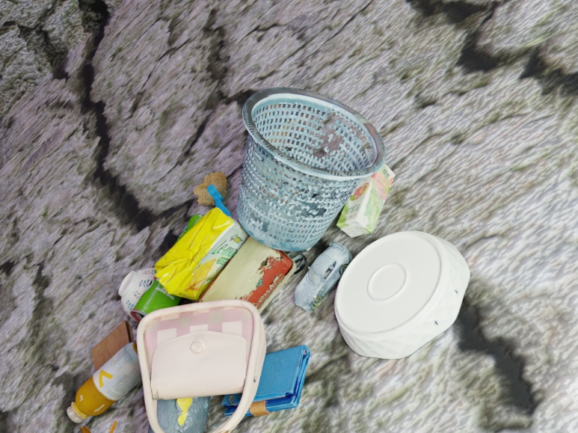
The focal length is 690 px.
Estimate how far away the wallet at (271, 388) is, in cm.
103.9
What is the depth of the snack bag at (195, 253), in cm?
118.2
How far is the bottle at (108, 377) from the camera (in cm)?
127.2
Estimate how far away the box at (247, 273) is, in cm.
116.0
